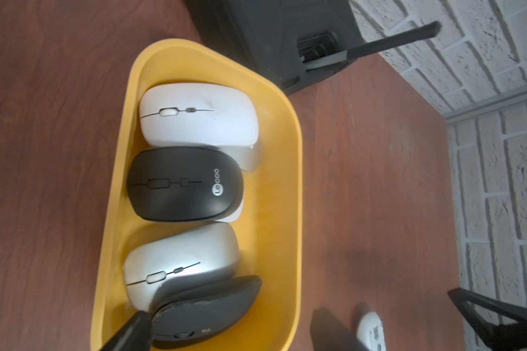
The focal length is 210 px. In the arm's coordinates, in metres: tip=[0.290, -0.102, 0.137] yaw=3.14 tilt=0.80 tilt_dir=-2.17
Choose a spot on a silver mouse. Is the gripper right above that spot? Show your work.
Silver mouse: pixel (184, 253)
Where the gripper would land: (175, 276)
Error right in the image ≈ 0.007 m
Error up in the image ≈ 0.018 m
Image right, in the arm's axes = (cos(yaw), sin(yaw)) = (cos(3.14), sin(3.14)) = (-1.000, 0.002)
Image up, in the arm's axes = (-sin(yaw), cos(yaw)) = (-0.002, -1.000)
Move = error right · image right + error up · image up = 0.007 · (-1.000, 0.002) + 0.018 · (-0.002, -1.000) = (-0.007, -0.018) m
New position = tip + move = (0.290, -0.102) + (-0.007, -0.018) = (0.283, -0.120) m
Length of the move = √((-0.007)² + (-0.018)²) = 0.019 m
Lined up (within 0.02 m)? 0.019 < 0.02, so yes
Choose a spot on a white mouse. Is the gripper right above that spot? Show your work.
White mouse: pixel (197, 115)
Where the gripper would land: (175, 276)
Error right in the image ≈ 0.007 m
Error up in the image ≈ 0.127 m
Image right, in the arm's axes = (cos(yaw), sin(yaw)) = (cos(3.14), sin(3.14)) = (-1.000, 0.002)
Image up, in the arm's axes = (-sin(yaw), cos(yaw)) = (-0.002, -1.000)
Move = error right · image right + error up · image up = 0.007 · (-1.000, 0.002) + 0.127 · (-0.002, -1.000) = (-0.007, -0.127) m
New position = tip + move = (0.290, -0.102) + (-0.007, -0.127) = (0.283, -0.229) m
Length of the move = √((-0.007)² + (-0.127)²) = 0.127 m
Lined up (within 0.02 m)? 0.127 ≥ 0.02, so no
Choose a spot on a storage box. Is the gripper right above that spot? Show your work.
Storage box: pixel (280, 213)
Where the gripper would land: (175, 276)
Error right in the image ≈ 0.104 m
Error up in the image ≈ 0.052 m
Image right, in the arm's axes = (cos(yaw), sin(yaw)) = (cos(3.14), sin(3.14)) = (-1.000, 0.002)
Image up, in the arm's axes = (-sin(yaw), cos(yaw)) = (-0.002, -1.000)
Move = error right · image right + error up · image up = 0.104 · (-1.000, 0.002) + 0.052 · (-0.002, -1.000) = (-0.104, -0.052) m
New position = tip + move = (0.290, -0.102) + (-0.104, -0.052) = (0.186, -0.154) m
Length of the move = √((-0.104)² + (-0.052)²) = 0.116 m
Lined up (within 0.02 m)? 0.116 ≥ 0.02, so no
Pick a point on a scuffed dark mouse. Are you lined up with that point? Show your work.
Scuffed dark mouse: pixel (217, 325)
Where the gripper would land: (175, 276)
Error right in the image ≈ 0.034 m
Error up in the image ≈ -0.038 m
Image right, in the arm's axes = (cos(yaw), sin(yaw)) = (cos(3.14), sin(3.14)) = (-1.000, 0.002)
Image up, in the arm's axes = (-sin(yaw), cos(yaw)) = (-0.002, -1.000)
Move = error right · image right + error up · image up = 0.034 · (-1.000, 0.002) + (-0.038) · (-0.002, -1.000) = (-0.034, 0.038) m
New position = tip + move = (0.290, -0.102) + (-0.034, 0.038) = (0.256, -0.064) m
Length of the move = √((-0.034)² + 0.038²) = 0.051 m
Lined up (within 0.02 m)? 0.051 ≥ 0.02, so no
